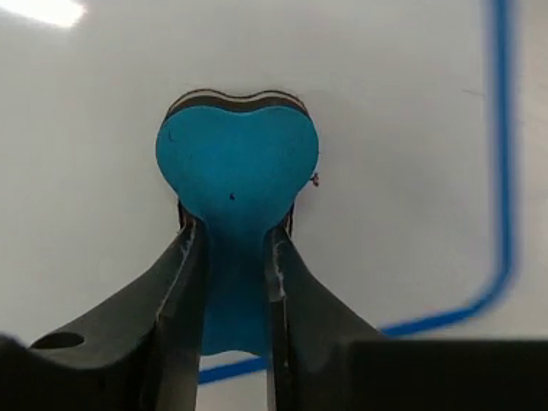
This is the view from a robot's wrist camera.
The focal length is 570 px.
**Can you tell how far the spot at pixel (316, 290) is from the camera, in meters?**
0.100

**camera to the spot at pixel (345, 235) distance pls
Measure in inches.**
8.1

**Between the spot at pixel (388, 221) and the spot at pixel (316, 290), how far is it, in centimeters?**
10.5

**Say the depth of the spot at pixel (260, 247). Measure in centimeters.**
13.9

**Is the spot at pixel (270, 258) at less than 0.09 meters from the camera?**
No.

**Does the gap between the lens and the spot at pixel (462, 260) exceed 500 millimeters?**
No.

